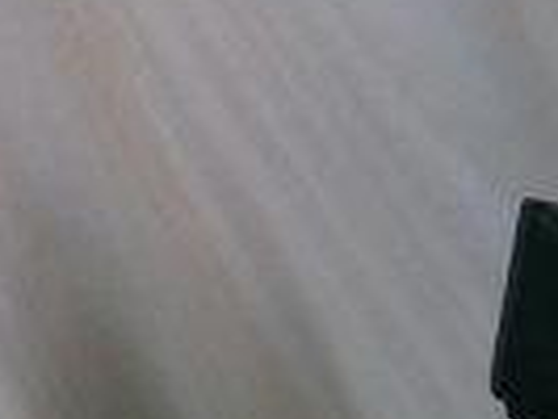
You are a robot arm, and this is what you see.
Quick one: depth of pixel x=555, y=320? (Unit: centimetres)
9.0 centimetres
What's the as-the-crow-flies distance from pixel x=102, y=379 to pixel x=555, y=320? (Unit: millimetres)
76 millimetres
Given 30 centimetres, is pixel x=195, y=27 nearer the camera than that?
Yes
